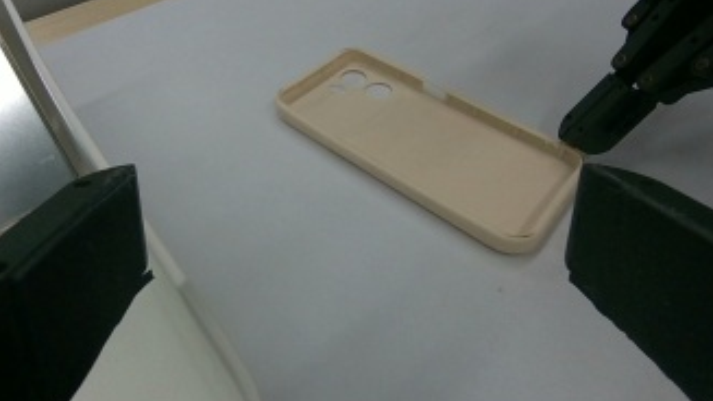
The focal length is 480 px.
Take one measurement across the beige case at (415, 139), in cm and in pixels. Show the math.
Physical span ≈ 17.2 cm
Endpoints: (299, 82), (561, 212)
Span in the image = √((561 − 299)² + (212 − 82)²) = 292 px
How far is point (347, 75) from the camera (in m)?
0.324
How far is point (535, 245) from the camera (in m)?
0.221
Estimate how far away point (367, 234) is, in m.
0.227
